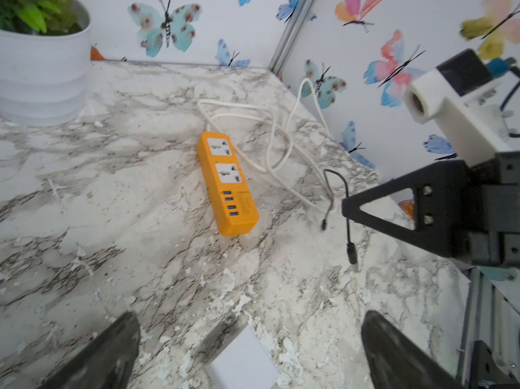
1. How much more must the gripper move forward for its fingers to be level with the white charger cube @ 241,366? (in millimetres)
Approximately 57 mm
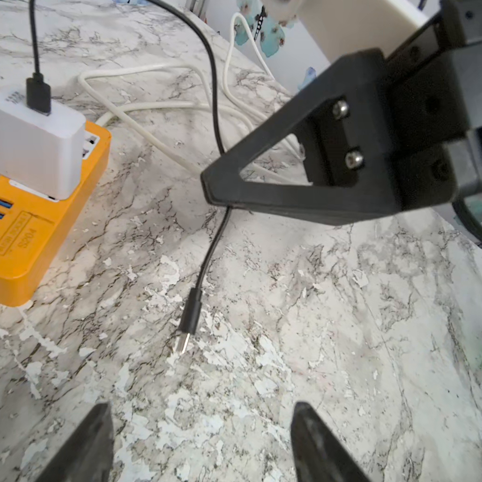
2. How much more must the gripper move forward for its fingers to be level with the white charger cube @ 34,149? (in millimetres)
Approximately 133 mm
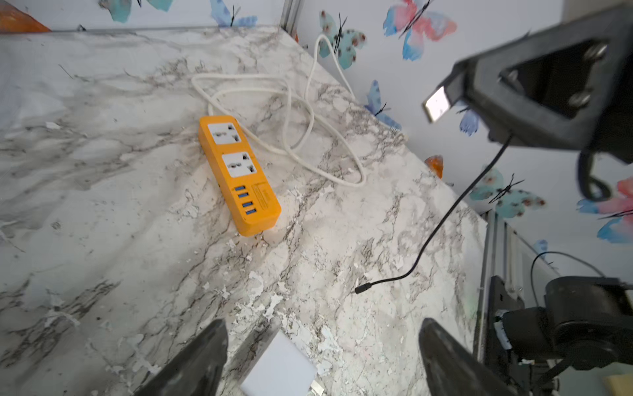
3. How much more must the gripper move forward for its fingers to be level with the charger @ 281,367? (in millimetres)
Approximately 51 mm
